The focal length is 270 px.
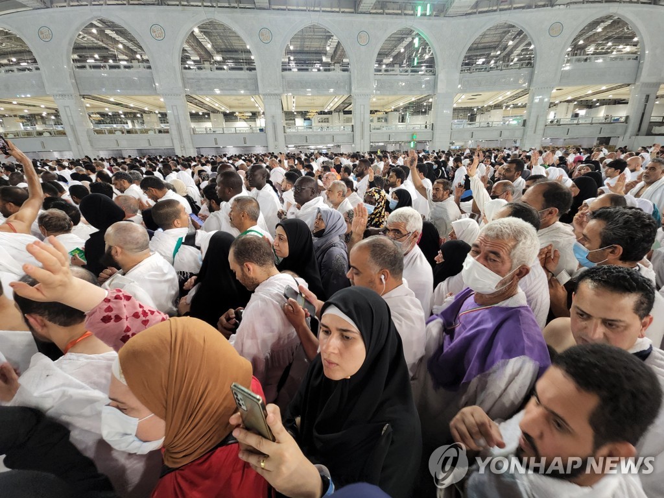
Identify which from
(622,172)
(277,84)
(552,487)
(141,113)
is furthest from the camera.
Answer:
(141,113)

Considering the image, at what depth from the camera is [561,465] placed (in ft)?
2.68

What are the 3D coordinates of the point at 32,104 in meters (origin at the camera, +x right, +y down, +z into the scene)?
(-21.05, -10.19, 19.23)

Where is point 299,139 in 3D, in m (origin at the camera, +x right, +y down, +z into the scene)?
(-2.26, -7.55, 18.89)

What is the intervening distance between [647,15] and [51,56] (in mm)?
33170

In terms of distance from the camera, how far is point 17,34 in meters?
14.6

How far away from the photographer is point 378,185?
5.76 meters

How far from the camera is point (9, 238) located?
2348mm

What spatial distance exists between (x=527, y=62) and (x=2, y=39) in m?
32.5

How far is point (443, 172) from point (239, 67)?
636 inches

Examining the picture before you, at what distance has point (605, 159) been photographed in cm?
936

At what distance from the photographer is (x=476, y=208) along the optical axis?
4.59 meters

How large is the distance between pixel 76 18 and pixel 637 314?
2347cm

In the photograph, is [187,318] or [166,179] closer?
[187,318]

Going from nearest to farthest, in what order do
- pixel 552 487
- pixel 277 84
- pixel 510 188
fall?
pixel 552 487 < pixel 510 188 < pixel 277 84

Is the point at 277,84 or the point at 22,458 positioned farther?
the point at 277,84

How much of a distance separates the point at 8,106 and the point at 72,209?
2734 cm

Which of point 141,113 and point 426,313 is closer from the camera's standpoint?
point 426,313

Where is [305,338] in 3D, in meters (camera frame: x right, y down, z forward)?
(-0.18, 0.58, 1.78)

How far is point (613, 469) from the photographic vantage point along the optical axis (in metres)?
0.80

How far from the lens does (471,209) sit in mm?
4805

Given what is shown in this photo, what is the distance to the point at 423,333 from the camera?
1.70 metres

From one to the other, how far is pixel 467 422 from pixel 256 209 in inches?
100
